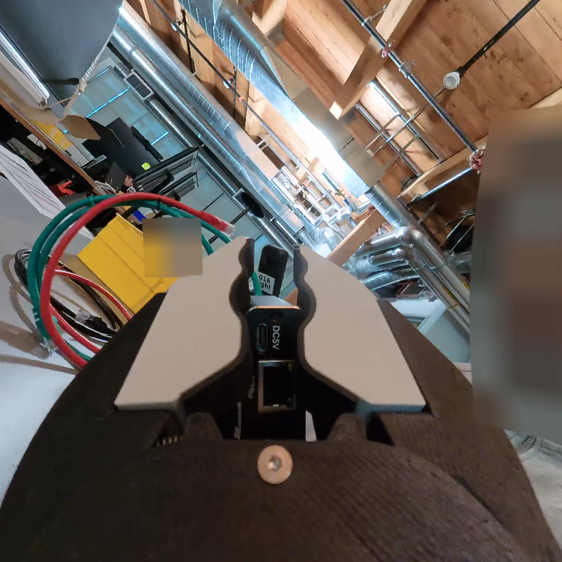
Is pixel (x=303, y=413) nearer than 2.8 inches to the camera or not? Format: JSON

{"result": false}

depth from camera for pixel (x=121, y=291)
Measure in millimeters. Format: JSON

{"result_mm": 527}

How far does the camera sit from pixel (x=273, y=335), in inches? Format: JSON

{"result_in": 4.6}

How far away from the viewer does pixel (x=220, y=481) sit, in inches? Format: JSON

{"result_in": 2.0}

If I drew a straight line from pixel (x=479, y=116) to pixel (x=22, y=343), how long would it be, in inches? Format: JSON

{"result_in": 127.2}

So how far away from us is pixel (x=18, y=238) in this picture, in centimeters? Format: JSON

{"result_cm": 37.5}

